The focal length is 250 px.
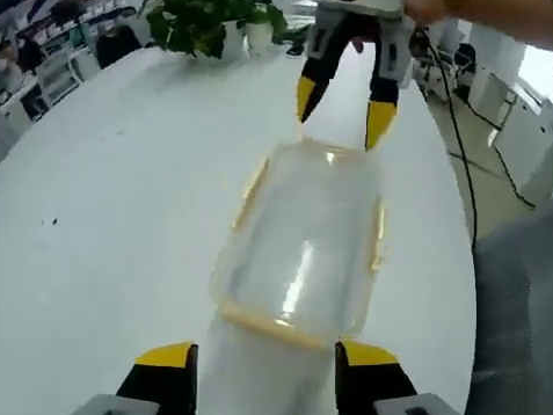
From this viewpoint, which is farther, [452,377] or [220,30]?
[220,30]

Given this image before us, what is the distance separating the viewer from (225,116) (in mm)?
403

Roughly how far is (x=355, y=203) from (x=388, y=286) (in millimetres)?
110

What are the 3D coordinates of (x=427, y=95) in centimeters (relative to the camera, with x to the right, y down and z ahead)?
(180.3, -139.9, 234.3)

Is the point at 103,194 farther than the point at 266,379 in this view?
Yes

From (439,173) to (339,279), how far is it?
10.70 inches

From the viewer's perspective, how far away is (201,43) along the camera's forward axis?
50.5 cm

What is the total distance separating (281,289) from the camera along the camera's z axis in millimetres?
224

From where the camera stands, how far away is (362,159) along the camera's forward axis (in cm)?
34.5

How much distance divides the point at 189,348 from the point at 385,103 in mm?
223

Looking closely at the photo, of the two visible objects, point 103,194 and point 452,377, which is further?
point 103,194

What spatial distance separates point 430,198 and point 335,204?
15.3 centimetres

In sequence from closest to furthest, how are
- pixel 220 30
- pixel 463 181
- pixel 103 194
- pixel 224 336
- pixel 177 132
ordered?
pixel 224 336, pixel 103 194, pixel 177 132, pixel 220 30, pixel 463 181

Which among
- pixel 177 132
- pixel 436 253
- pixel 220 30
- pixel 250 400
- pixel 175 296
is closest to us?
pixel 250 400

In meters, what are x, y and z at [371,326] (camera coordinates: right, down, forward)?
(0.091, 0.111, 0.201)

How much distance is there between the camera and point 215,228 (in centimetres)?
26.2

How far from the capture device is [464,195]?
1.392m

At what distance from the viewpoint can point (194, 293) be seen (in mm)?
216

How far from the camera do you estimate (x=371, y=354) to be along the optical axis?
0.085m

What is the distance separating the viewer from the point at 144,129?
0.389 metres

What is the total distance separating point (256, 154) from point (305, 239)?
0.147 metres

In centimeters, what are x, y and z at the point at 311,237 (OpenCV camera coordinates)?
(3.7, 3.1, 26.0)

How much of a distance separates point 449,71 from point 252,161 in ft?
10.942
